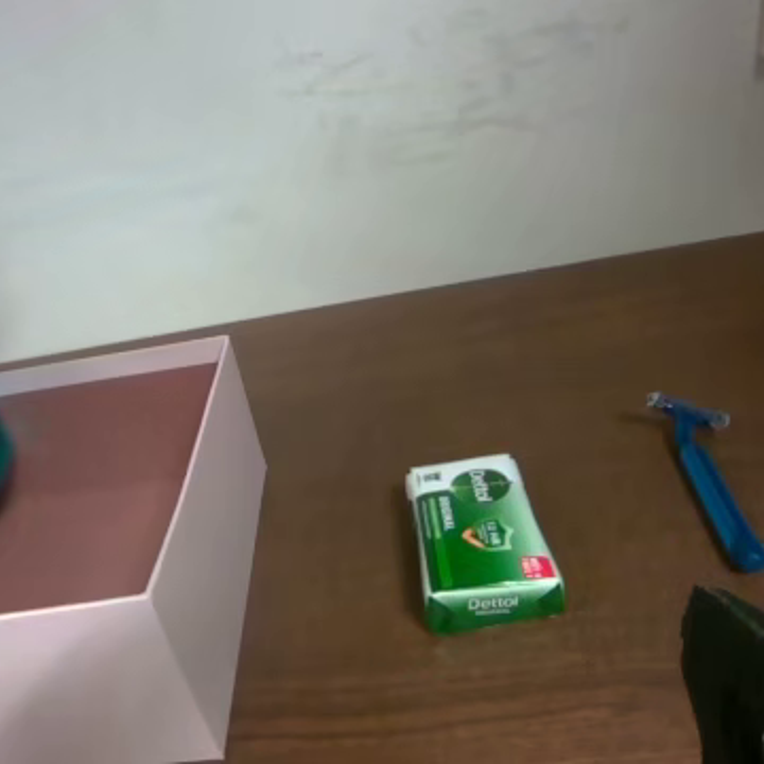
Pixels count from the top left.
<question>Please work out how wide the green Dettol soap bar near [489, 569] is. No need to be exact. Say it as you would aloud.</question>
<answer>Fifty-two millimetres</answer>
